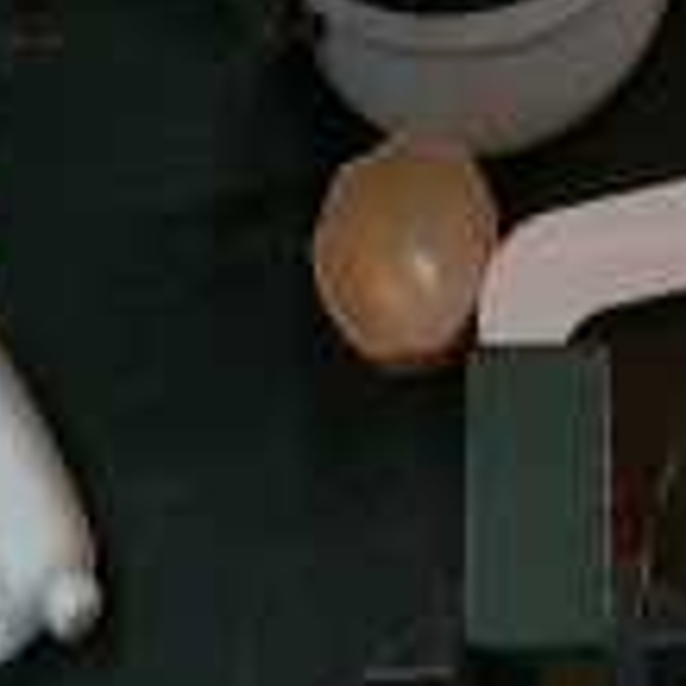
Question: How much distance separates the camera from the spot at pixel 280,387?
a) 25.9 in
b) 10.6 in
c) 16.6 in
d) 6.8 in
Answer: b

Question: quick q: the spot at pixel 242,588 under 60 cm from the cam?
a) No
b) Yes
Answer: b

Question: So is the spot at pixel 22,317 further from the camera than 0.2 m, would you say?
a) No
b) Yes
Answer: b

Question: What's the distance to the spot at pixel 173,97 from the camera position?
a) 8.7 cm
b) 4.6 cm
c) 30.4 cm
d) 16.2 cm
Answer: c

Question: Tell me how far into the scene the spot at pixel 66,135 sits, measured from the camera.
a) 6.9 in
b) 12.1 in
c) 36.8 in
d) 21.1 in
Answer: b

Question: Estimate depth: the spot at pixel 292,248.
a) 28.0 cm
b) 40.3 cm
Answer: a

